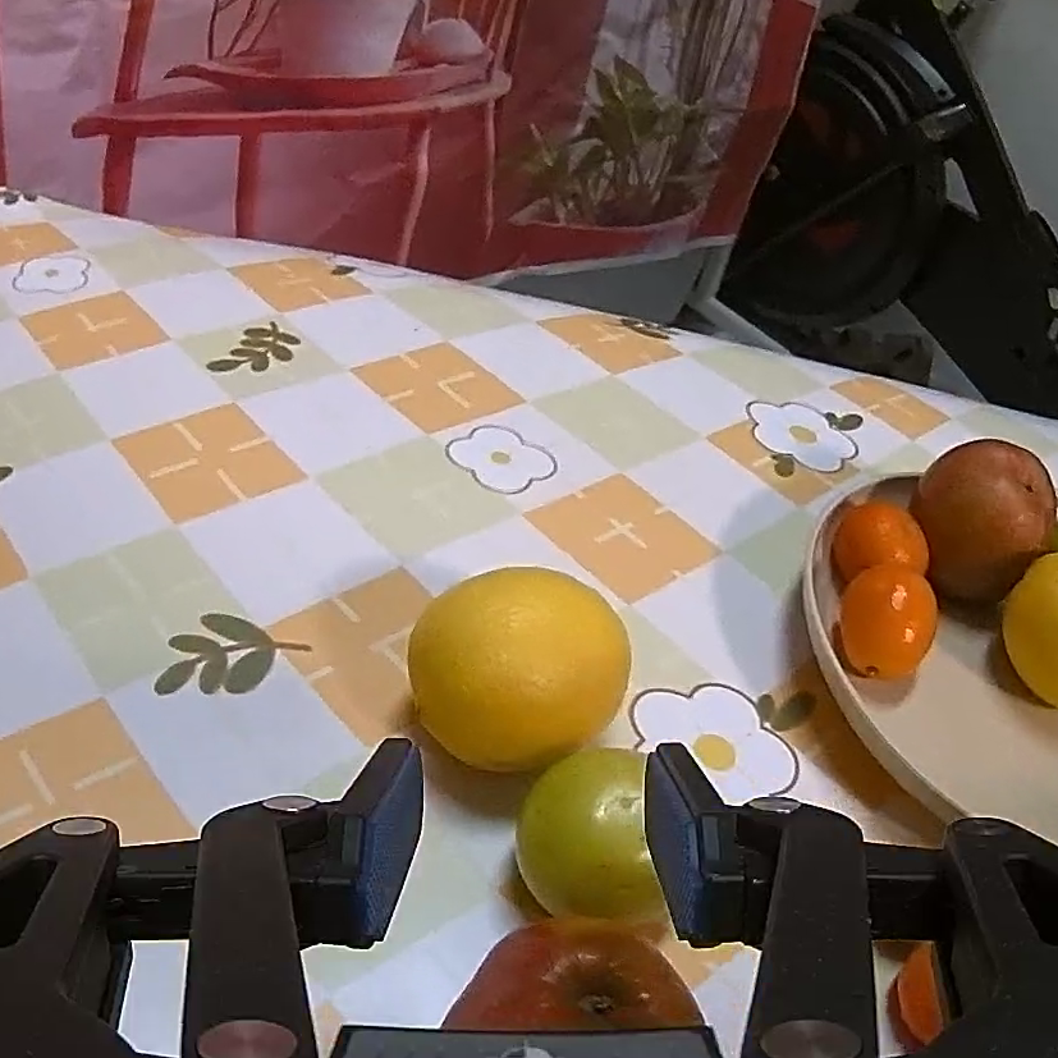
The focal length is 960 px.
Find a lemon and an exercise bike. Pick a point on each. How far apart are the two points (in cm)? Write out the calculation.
Lemon: at (516, 663), depth ≈ 23.8 cm
Exercise bike: at (856, 229), depth ≈ 129.4 cm
Offset across the image ≈ 68.3 cm
Depth offset = 129.4 − 23.8 = 105.6 cm
Straight-line distance = √(offset across the image² + depth offset²) = √(68.3² + 105.6²) = 125.8 cm
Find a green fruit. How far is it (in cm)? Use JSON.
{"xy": [580, 842], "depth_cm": 21.4}
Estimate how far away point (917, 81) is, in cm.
113.2
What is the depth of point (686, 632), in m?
0.324
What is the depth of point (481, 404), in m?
0.400
